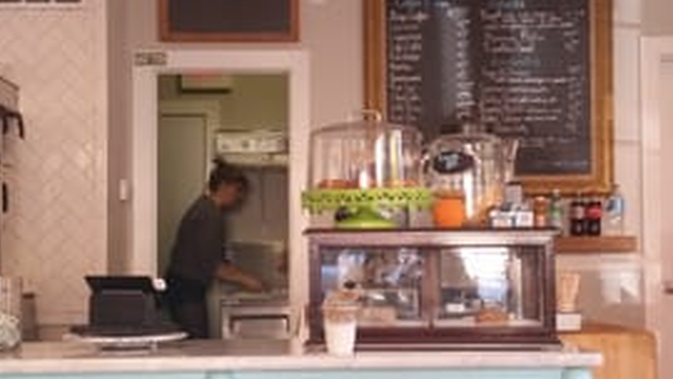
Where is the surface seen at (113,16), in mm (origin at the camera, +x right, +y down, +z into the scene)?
(-950, -738, 4818)

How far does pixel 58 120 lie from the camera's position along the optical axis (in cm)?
467

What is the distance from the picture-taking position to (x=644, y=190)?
16.9ft

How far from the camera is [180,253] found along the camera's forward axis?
5191 mm

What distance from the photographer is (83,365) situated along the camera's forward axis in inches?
96.6

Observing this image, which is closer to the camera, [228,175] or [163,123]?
[228,175]

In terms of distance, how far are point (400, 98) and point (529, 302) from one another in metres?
2.55

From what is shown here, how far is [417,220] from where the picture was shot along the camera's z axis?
2.83m

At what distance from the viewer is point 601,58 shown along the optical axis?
5.17 m

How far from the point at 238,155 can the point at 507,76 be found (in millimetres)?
1809

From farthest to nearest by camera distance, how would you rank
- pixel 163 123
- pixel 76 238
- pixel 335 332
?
pixel 163 123
pixel 76 238
pixel 335 332

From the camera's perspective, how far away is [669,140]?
530cm

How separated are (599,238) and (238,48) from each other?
1827 mm

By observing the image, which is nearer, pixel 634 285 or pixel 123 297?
pixel 123 297

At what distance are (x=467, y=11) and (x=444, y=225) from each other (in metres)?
2.67

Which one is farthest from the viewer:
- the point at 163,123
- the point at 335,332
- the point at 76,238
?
the point at 163,123

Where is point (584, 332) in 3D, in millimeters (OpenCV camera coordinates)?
(752, 434, 3398)

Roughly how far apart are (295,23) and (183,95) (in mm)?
1593

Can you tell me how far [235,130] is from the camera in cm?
646

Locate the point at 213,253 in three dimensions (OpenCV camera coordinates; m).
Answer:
(-0.56, 0.29, 5.14)

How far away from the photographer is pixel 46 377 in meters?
2.48

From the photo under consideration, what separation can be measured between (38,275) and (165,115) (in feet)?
6.81
